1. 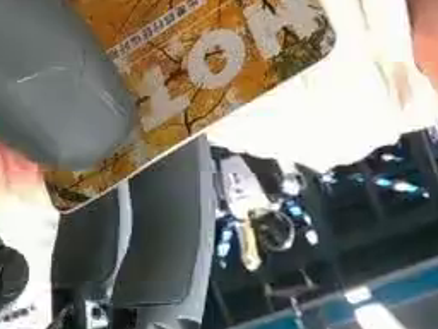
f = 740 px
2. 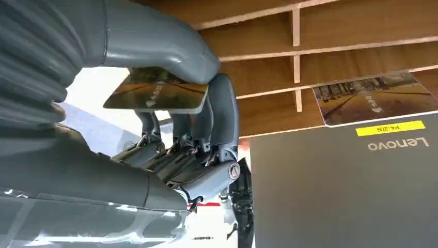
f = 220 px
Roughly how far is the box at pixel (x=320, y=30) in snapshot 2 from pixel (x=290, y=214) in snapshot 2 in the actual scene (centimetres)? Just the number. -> 20
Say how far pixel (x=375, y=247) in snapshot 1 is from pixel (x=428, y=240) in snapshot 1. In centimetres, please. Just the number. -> 38
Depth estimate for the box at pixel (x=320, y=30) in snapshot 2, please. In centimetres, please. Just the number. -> 14
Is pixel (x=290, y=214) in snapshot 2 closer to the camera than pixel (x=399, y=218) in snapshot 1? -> yes
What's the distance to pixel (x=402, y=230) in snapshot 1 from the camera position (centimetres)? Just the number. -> 565
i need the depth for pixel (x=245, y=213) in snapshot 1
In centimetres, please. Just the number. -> 432
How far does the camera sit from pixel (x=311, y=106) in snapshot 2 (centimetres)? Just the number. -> 18
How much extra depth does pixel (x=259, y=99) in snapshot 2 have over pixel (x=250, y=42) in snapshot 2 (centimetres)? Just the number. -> 4
